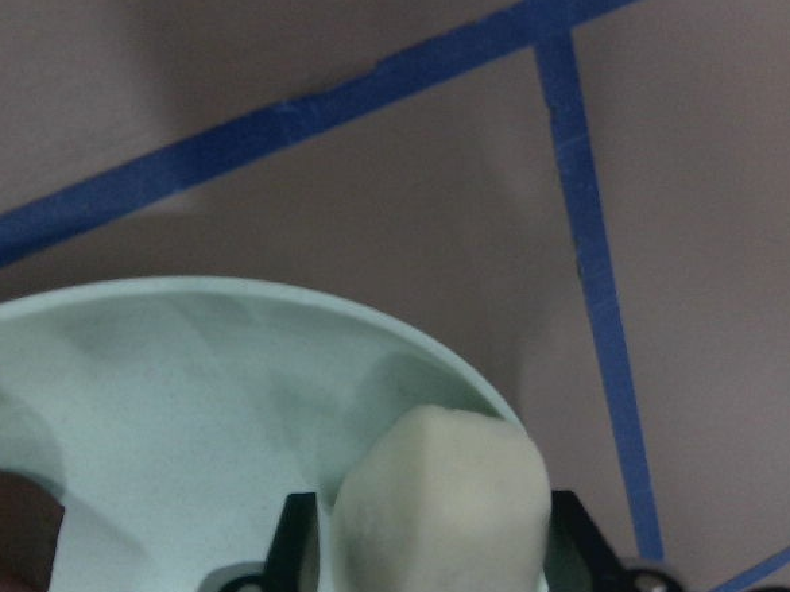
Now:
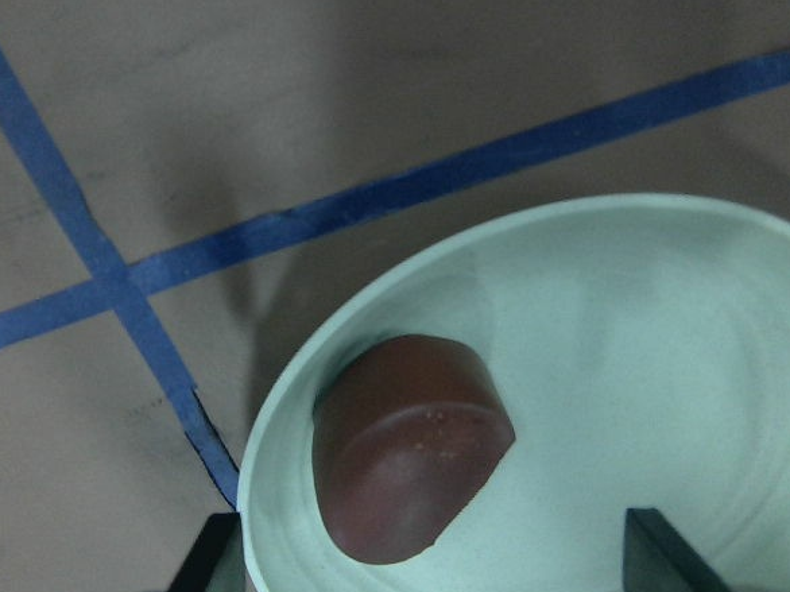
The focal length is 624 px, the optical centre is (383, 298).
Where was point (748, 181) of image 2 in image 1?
[325, 239]
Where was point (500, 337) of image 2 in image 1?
[69, 455]
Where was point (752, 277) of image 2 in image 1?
[344, 347]
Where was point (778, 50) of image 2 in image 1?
[306, 91]
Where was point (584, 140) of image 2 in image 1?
[97, 214]
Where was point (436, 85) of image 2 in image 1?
out of view
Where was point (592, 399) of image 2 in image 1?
[218, 505]
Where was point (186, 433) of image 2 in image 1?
out of view
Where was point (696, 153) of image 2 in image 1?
[248, 214]
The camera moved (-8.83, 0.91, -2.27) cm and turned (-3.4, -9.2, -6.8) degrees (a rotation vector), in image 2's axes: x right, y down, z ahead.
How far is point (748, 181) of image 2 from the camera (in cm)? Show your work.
Same point in image 1: (325, 239)
Lens distortion: small
Corrected for the turn = (325, 239) rotated by (3.4, 9.2, 6.8) degrees = (435, 201)
Shift in x = 435 - 748 = -313 px
Pixels from centre = 435 - 383 = 52 px
Depth = (focal length × move right - pixels from centre × move ahead) / shift = (624 × (-8.83) - 52 × (-2.27)) / (-313) = (-5509.92 - (-118.04)) / (-313) = -5391.88 / (-313) = 17.2 cm
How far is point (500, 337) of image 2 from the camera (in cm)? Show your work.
Same point in image 1: (69, 455)
Lens distortion: small
Corrected for the turn = (69, 455) rotated by (3.4, 9.2, 6.8) degrees = (176, 378)
Shift in x = 176 - 500 = -324 px
Pixels from centre = 176 - 383 = -207 px
Depth = (focal length × move right - pixels from centre × move ahead) / shift = (624 × (-8.83) - (-207) × (-2.27)) / (-324) = (-5509.92 - 469.89) / (-324) = -5979.81 / (-324) = 18.5 cm
